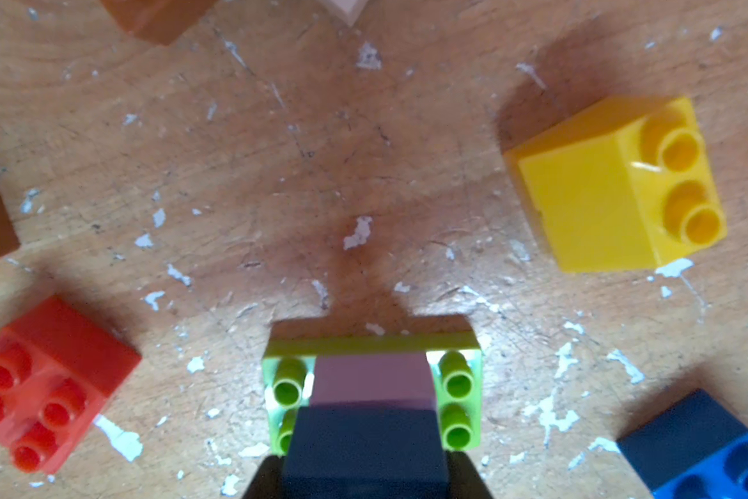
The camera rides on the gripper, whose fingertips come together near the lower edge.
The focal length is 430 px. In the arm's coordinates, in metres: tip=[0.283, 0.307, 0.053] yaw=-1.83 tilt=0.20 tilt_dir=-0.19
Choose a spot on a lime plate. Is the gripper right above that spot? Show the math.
Lime plate: at (459, 389)
Going straight down, the gripper lands at: (368, 476)
Error right in the image ≈ 0.025 m
Error up in the image ≈ 0.003 m
Image right, in the arm's axes = (cos(yaw), sin(yaw)) = (cos(-1.83), sin(-1.83)) = (-0.256, -0.967)
Image up, in the arm's axes = (-sin(yaw), cos(yaw)) = (0.967, -0.256)
Move = error right * image right + error up * image up = 0.025 * (-0.256, -0.967) + 0.003 * (0.967, -0.256) = (-0.003, -0.025) m
Target = tip + move = (0.283, 0.307) + (-0.003, -0.025) = (0.280, 0.282) m
Length of the move = sqrt((-0.003)^2 + (-0.025)^2) = 0.025 m
Lined up (within 0.02 m)? 0.025 >= 0.02, so no
